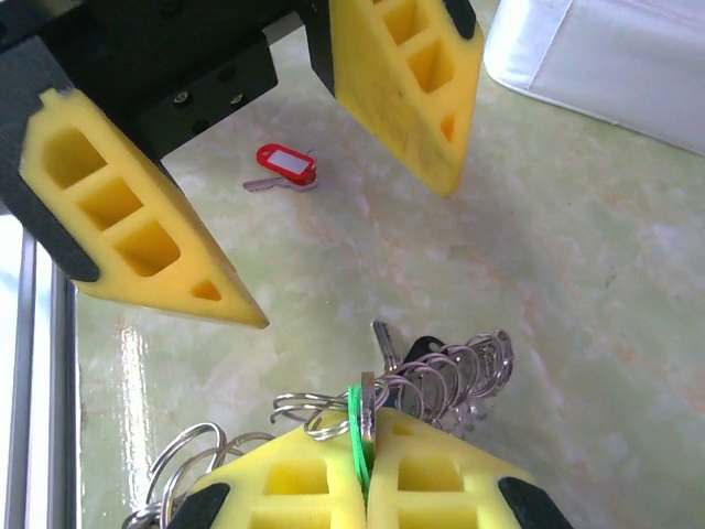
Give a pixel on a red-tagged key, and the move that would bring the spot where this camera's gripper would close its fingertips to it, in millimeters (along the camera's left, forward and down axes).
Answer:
(284, 163), offset (53, 219, -110)

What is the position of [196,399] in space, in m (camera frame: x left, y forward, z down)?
(0.087, 0.234, 0.074)

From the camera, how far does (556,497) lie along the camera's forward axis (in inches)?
8.78

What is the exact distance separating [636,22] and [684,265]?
0.172 metres

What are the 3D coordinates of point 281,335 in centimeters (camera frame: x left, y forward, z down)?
(4.4, 25.5, 4.2)

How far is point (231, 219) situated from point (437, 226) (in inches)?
5.58

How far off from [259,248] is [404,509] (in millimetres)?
239

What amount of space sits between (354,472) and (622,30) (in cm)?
35.9

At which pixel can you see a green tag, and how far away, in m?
[357, 424], 0.074 m

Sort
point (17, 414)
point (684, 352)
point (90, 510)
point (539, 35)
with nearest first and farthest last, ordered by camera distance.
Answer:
1. point (90, 510)
2. point (17, 414)
3. point (684, 352)
4. point (539, 35)

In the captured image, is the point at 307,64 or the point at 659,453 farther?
the point at 307,64

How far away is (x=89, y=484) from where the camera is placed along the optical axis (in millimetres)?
212

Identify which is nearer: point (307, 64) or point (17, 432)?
point (17, 432)

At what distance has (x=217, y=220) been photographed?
290 mm

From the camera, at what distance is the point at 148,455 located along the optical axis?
0.219 meters

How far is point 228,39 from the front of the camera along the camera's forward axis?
128 mm

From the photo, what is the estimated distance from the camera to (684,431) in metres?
0.243

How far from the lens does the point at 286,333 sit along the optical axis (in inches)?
10.06

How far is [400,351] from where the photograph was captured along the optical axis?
0.255 metres
